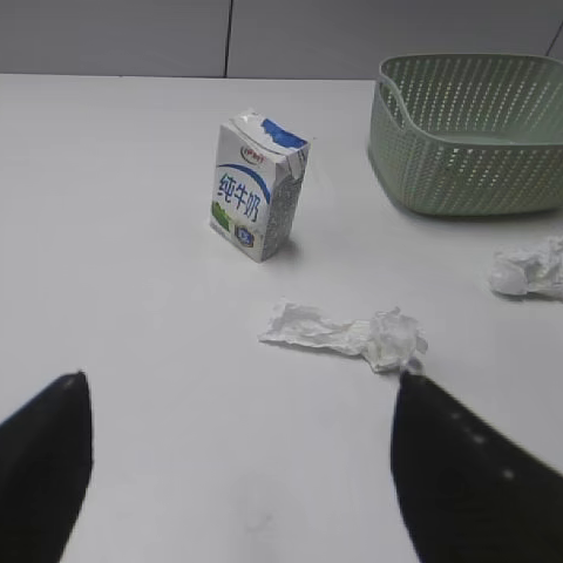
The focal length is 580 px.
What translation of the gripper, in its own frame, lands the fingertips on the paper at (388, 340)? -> Right: 10.1 cm, then down: 11.1 cm, then forward: 23.5 cm
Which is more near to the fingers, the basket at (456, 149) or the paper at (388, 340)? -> The paper
